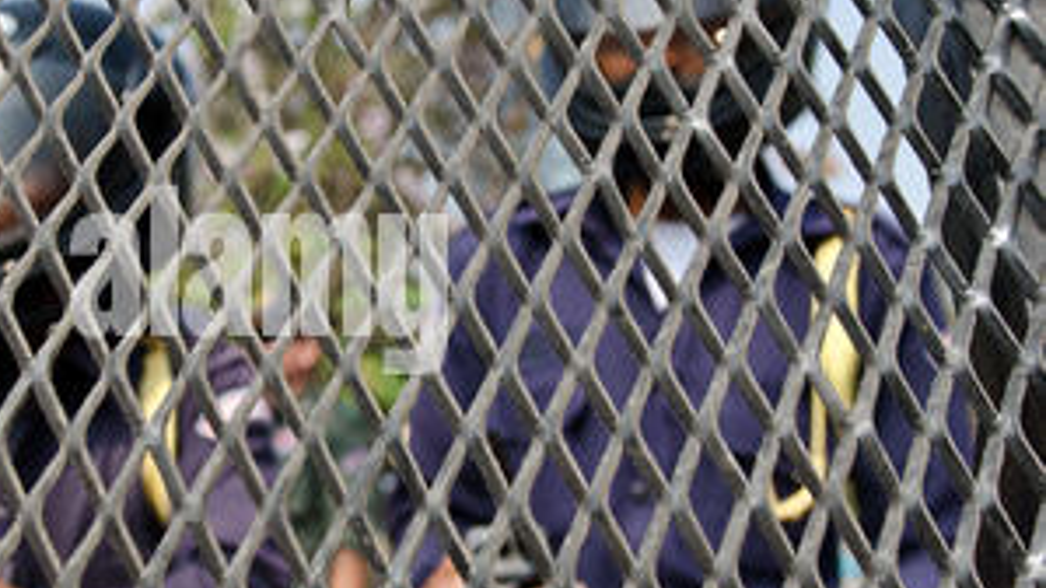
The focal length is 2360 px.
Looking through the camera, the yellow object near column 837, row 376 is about 242 centimetres away.
